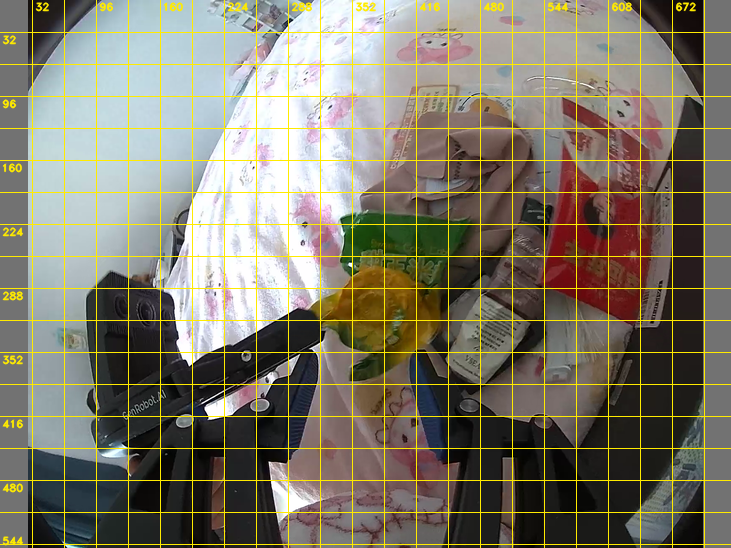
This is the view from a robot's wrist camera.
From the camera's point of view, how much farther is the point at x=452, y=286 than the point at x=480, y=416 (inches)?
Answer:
4.2
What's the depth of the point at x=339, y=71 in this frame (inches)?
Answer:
12.5
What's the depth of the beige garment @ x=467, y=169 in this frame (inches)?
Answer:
6.7
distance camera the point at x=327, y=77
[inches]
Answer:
13.1
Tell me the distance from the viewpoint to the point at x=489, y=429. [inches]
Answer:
2.6
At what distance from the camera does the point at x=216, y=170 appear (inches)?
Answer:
22.1
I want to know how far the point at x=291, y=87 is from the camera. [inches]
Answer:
15.9
